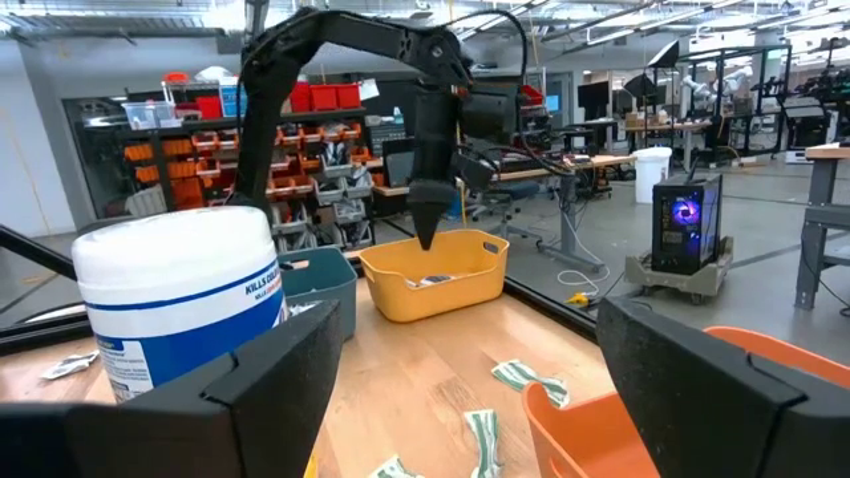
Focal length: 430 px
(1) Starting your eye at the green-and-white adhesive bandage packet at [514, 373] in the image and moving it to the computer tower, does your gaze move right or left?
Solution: right
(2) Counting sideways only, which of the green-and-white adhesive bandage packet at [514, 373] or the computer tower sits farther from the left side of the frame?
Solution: the computer tower
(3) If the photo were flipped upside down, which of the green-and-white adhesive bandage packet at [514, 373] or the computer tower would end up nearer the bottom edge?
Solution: the computer tower
